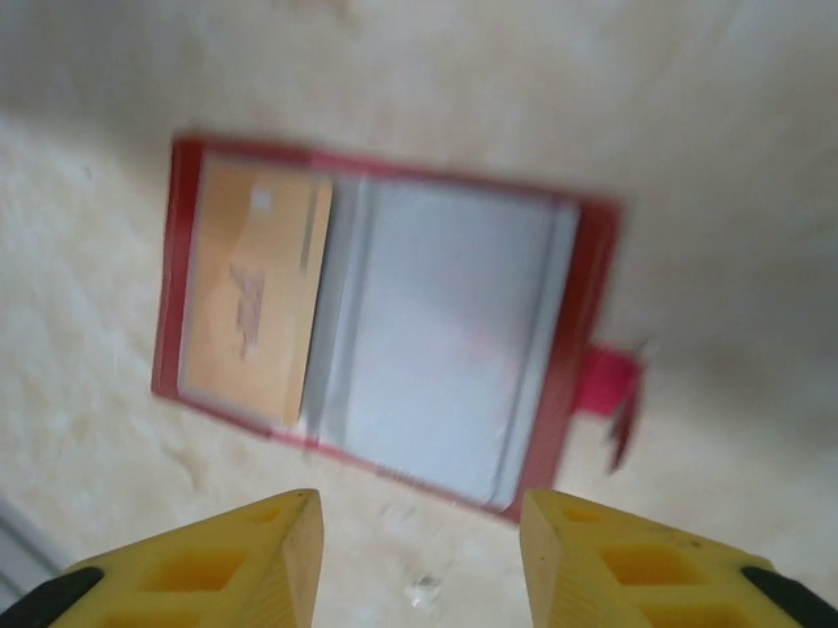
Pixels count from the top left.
<question>Please tell me how long the gold credit card is. Report lengths in mm.</question>
<answer>close to 90 mm</answer>
<question>I want to know how far the gold credit card is from the camera. Report lengths in mm.</question>
<answer>Looks like 178 mm.</answer>
